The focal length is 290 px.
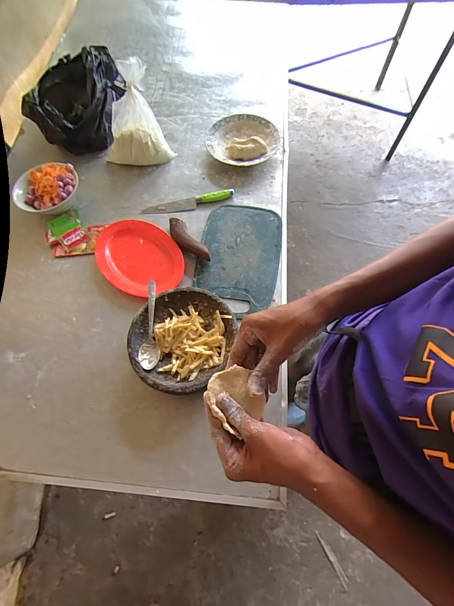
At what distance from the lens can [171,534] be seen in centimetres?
106.8

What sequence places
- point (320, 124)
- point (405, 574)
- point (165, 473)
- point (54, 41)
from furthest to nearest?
1. point (320, 124)
2. point (54, 41)
3. point (165, 473)
4. point (405, 574)

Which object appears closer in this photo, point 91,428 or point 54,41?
point 91,428

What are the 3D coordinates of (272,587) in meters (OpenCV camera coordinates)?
(0.158, 0.987, 1.012)

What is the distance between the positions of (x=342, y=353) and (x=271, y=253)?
1.187 ft

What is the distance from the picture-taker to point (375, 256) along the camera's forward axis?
150.5cm

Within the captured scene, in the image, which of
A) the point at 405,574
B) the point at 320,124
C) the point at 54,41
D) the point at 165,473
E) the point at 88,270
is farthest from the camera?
the point at 320,124

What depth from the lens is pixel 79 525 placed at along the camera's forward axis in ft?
3.50

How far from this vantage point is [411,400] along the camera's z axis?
0.797 feet

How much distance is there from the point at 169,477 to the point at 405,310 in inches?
17.57

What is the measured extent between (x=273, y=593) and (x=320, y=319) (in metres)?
1.19

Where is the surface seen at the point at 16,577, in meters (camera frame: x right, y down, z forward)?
(-0.732, 0.951, 1.012)

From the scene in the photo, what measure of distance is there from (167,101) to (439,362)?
96.4cm

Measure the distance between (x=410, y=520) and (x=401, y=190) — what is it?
73.44 inches

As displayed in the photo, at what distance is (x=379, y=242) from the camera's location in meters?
1.52

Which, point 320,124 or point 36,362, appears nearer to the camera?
point 36,362

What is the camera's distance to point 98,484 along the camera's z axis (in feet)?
1.61

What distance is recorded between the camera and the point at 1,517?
934 millimetres

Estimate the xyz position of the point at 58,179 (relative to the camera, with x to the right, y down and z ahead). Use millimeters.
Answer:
(-390, -287, 675)

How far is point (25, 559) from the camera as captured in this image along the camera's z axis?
1031 mm

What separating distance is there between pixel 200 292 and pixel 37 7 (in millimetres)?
980

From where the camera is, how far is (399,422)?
0.833 feet

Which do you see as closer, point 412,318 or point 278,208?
point 412,318
